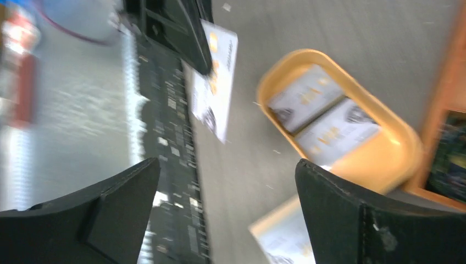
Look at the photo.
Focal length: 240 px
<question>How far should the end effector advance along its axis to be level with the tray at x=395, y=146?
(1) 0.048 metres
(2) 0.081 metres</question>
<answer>(2)</answer>
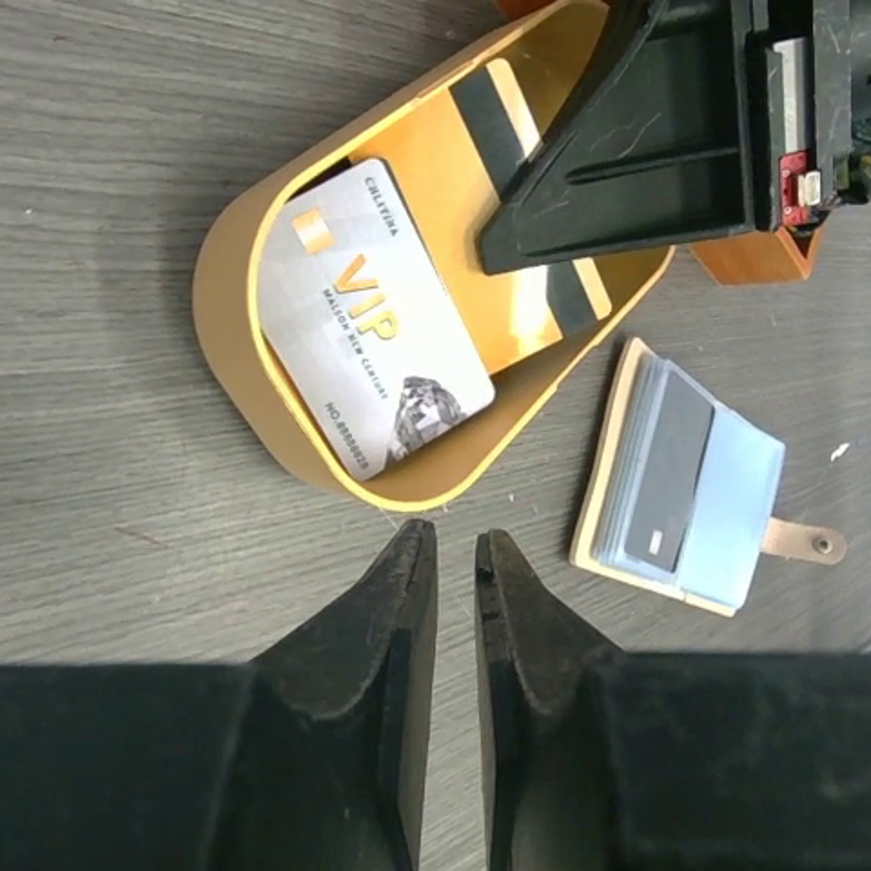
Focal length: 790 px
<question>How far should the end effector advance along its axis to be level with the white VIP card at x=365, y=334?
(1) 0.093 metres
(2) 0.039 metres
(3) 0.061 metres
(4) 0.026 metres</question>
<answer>(1)</answer>
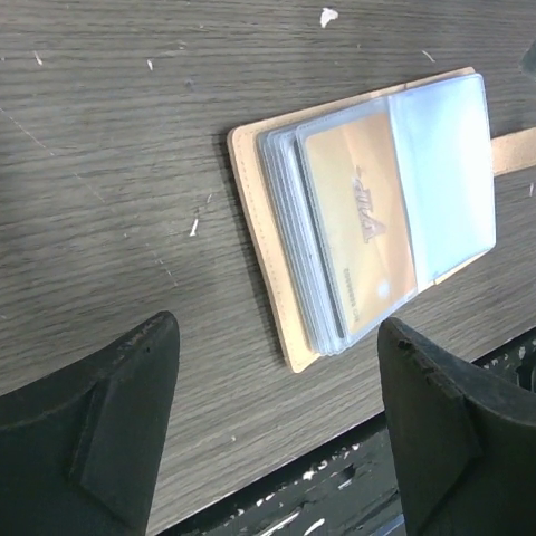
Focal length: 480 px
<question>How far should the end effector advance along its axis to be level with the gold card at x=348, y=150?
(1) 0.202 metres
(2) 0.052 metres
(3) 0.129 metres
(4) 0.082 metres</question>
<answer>(4)</answer>
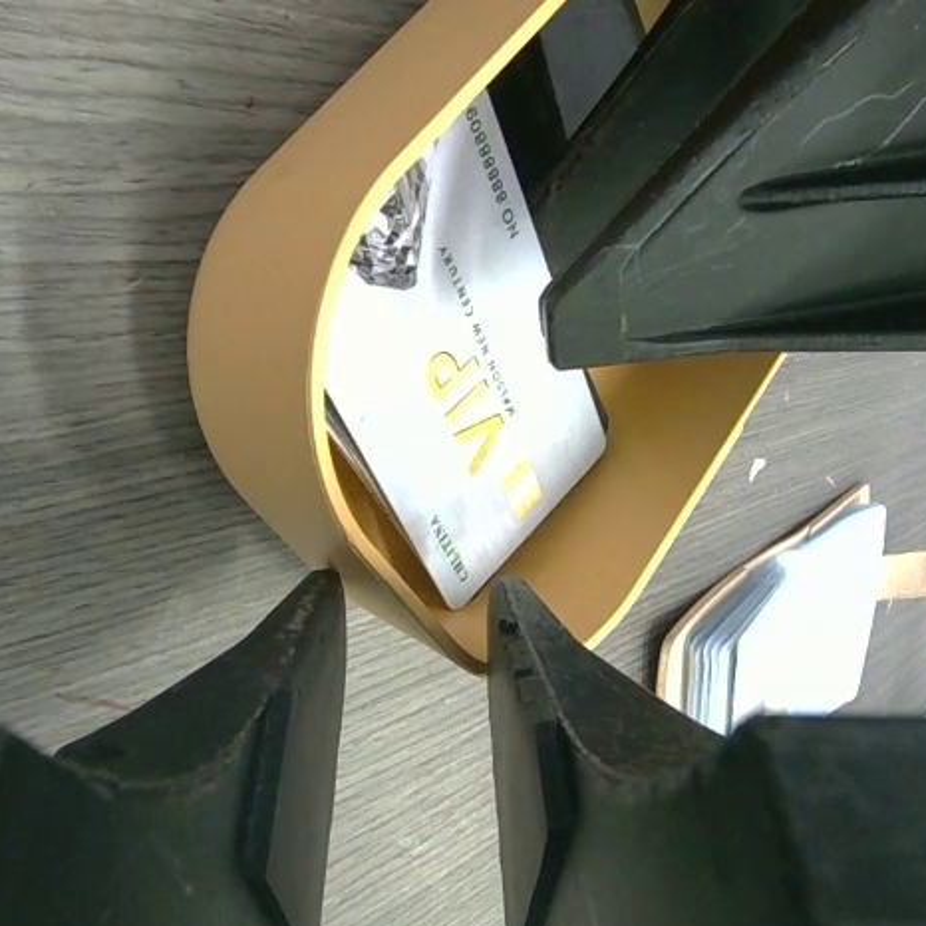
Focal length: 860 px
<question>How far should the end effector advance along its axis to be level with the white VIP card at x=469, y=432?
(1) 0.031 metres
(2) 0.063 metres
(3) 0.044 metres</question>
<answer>(1)</answer>
